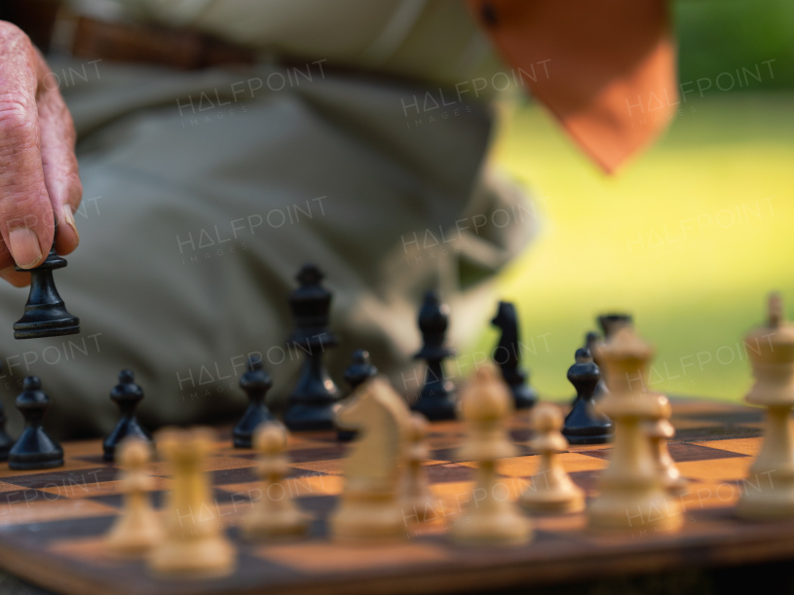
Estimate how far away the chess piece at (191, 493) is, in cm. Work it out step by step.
Edges: (191, 429), (191, 576)
Actual size ≈ 6.0 cm
Size in the image = 576 − 429 = 147 px
Focal length ≈ 6400 px
Distance from the camera = focal length × actual size ÷ size in the image = 6400 × 6.0 ÷ 147 = 261.2 cm
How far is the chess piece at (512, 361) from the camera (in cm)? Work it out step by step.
Edges: (500, 302), (526, 408)
Actual size ≈ 5.1 cm
Size in the image = √((526 − 500)² + (408 − 302)²) = 109 px
Distance from the camera = focal length × actual size ÷ size in the image = 6400 × 5.1 ÷ 109 = 299.4 cm
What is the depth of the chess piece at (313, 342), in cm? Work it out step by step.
Edges: (316, 265), (309, 430)
Actual size ≈ 7.6 cm
Size in the image = √((316 − 309)² + (430 − 265)²) = 165 px
Distance from the camera = focal length × actual size ÷ size in the image = 6400 × 7.6 ÷ 165 = 294.8 cm
